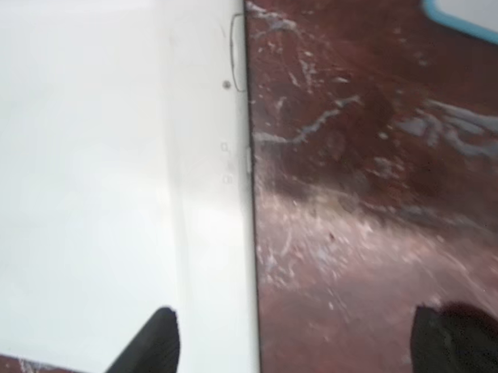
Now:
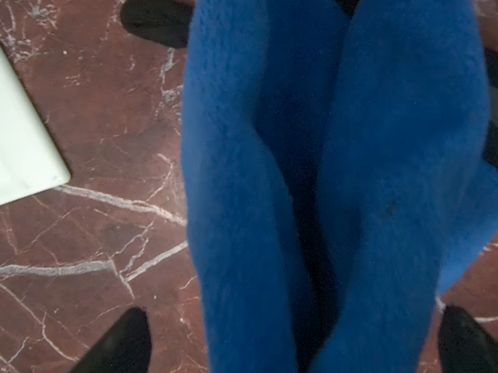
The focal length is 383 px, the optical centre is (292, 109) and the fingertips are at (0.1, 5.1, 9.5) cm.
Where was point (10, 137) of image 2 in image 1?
[211, 345]
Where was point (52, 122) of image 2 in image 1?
[269, 350]
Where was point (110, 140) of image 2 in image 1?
out of view
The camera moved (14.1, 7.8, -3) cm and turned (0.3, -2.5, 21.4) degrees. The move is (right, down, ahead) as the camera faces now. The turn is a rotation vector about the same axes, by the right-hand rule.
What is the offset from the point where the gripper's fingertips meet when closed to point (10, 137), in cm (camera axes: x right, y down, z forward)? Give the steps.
Match in image 1: (211, 345)
Lens distortion: small
With the camera's turn undone = (211, 345) rotated by (-0.3, 2.5, -21.4) degrees = (319, 357)
Parallax in x = 319 - 10 = 309 px
Pixels from centre = 319 - 292 = 27 px
Depth = (focal length * move right - pixels from centre * move ahead) / parallax = (383 * 14.1 - 27 * (-3)) / 309 = (5400.3 - (-81)) / 309 = 5481.3 / 309 = 17.7 cm
Right of the camera = (x - centre x) * depth / focal length = (10 - 292) * 17.7 / 383 = -13.0 cm
Down from the camera = (y - centre y) * depth / focal length = (137 - 109) * 17.7 / 383 = 1.3 cm
From the fingertips = (right, down, depth) - fingertips = (-13.0, 1.3, 17.7) - (0.1, 5.1, 9.5) = (-13.1, -3.8, 8.2) cm
Would the fingertips close on that exact spot? no
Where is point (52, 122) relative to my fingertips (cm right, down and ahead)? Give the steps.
Match in image 1: (269, 350)
Lens distortion: small
With the camera's turn undone = (269, 350) rotated by (-0.3, 2.5, -21.4) degrees = (376, 342)
Parallax in x = 376 - 52 = 324 px
Pixels from centre = 376 - 292 = 84 px
Depth = (focal length * move right - pixels from centre * move ahead) / parallax = (383 * 14.1 - 84 * (-3)) / 324 = (5400.3 - (-252)) / 324 = 5652.3 / 324 = 17.4 cm
Right of the camera = (x - centre x) * depth / focal length = (52 - 292) * 17.4 / 383 = -10.9 cm
Down from the camera = (y - centre y) * depth / focal length = (122 - 109) * 17.4 / 383 = 0.6 cm
From the fingertips = (right, down, depth) - fingertips = (-10.9, 0.6, 17.4) - (0.1, 5.1, 9.5) = (-11.0, -4.5, 7.9) cm
Would the fingertips close on that exact spot? no
